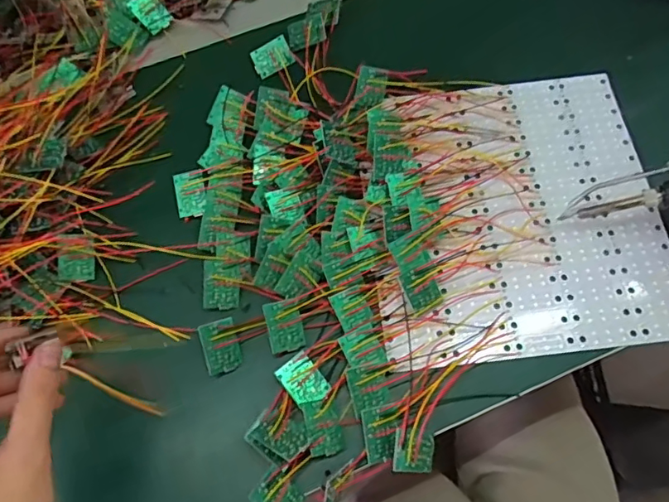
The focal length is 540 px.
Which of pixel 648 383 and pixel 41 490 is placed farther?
pixel 648 383

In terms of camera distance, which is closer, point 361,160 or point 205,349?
point 205,349

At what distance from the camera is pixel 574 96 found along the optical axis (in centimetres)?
47.0

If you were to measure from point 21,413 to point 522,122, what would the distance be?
1.379ft

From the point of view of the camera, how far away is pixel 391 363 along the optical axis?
0.384m

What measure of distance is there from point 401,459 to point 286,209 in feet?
0.657

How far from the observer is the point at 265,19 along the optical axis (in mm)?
521

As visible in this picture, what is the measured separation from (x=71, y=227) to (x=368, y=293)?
23.2 centimetres

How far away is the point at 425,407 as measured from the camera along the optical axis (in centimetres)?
35.3

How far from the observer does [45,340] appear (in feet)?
0.968

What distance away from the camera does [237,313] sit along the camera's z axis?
1.333 feet

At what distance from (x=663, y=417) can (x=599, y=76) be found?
2.734 ft

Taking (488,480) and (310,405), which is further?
(488,480)

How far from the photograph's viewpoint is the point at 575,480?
0.471m

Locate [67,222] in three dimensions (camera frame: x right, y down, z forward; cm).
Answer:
(-20.2, -2.2, 40.9)

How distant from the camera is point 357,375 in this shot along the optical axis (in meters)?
0.369

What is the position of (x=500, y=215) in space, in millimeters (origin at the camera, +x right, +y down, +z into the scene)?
(133, -28, 431)

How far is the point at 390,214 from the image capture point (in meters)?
0.409

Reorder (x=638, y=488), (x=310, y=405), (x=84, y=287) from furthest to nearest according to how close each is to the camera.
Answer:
(x=638, y=488), (x=84, y=287), (x=310, y=405)

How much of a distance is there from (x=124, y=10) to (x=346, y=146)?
26.3 cm

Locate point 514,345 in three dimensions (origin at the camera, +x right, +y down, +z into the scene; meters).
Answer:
(0.130, 0.068, 0.388)

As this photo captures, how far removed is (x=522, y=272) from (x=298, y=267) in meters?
0.169

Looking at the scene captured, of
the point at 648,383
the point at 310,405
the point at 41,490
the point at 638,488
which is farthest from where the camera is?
the point at 648,383
